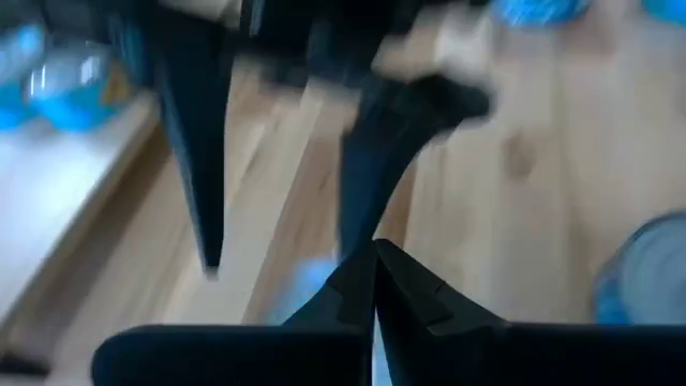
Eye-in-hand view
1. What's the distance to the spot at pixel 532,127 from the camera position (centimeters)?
23.9 cm.
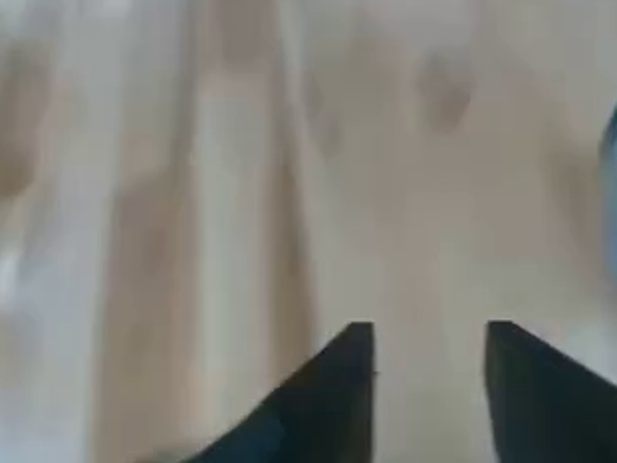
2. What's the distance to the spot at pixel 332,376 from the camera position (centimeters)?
8.2 cm.
